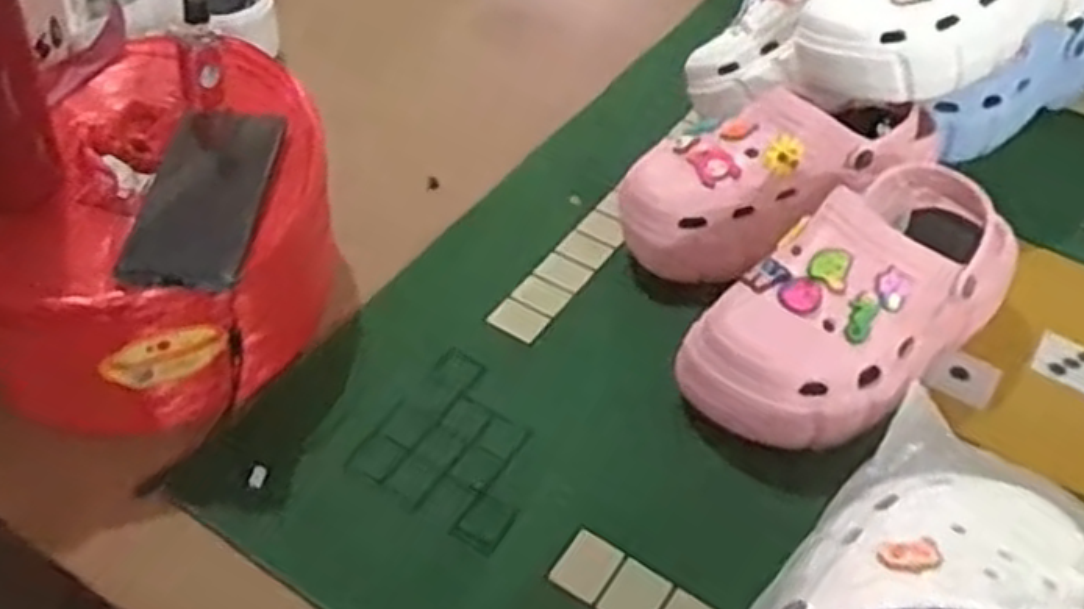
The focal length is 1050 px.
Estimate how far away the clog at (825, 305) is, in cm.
68.8
